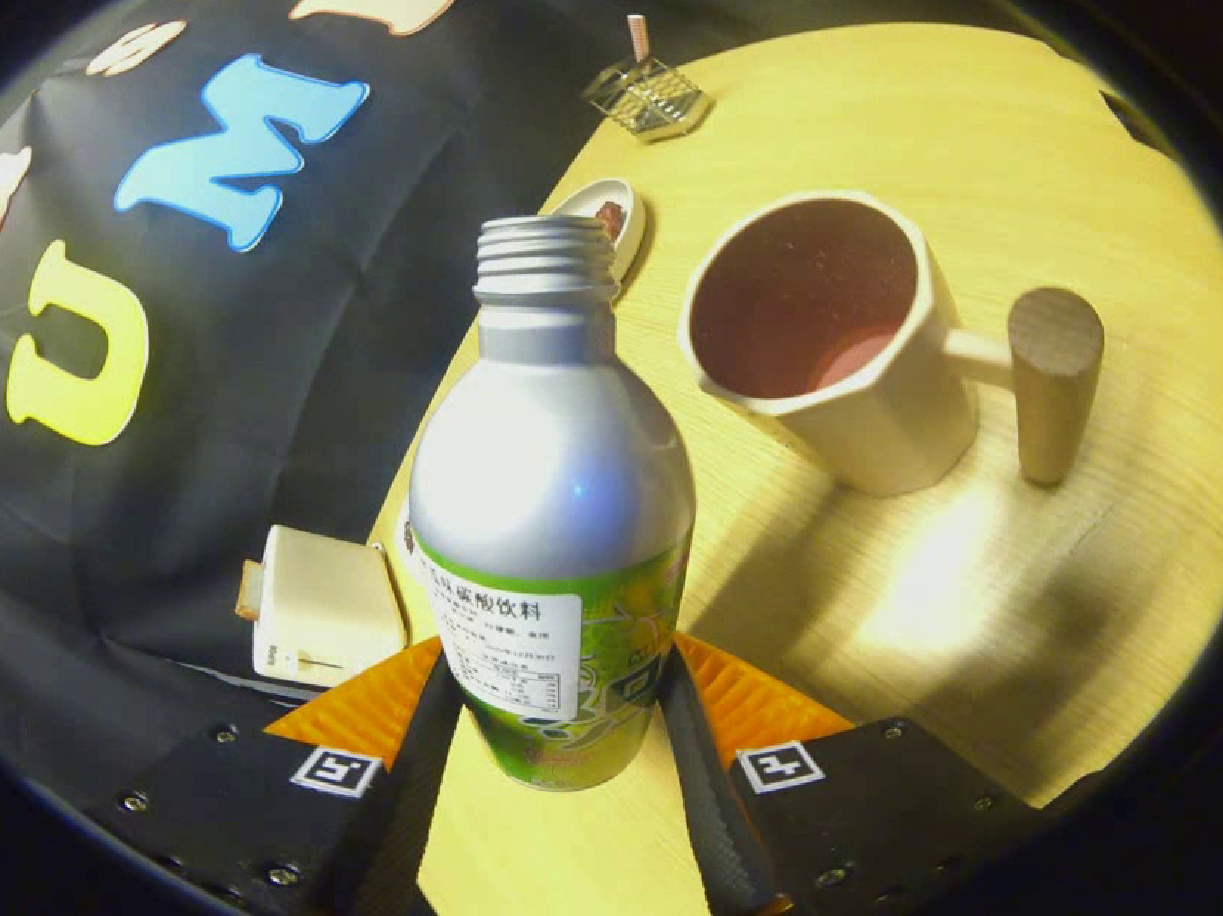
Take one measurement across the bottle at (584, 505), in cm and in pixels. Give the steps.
Real span ≈ 5.7 cm
Edge pixels: (412, 477), (693, 524)
Span in pixels = √((693 - 412)² + (524 - 477)²) = 285 px
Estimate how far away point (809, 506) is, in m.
0.196
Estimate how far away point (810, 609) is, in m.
0.176
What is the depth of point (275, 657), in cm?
34.8
